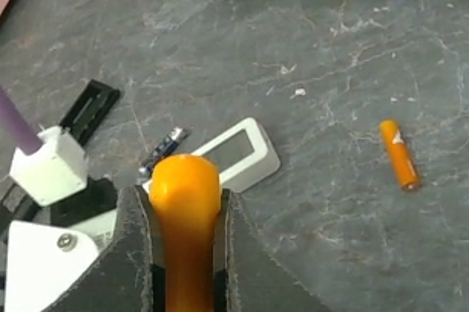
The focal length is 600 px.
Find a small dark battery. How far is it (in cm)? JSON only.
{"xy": [178, 135], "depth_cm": 42.7}
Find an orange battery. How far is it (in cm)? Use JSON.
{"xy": [406, 176], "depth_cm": 31.3}
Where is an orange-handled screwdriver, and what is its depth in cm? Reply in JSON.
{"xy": [184, 188], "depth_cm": 12.3}
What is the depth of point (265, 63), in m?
0.423
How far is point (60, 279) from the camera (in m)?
0.176
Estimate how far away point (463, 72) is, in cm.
33.5
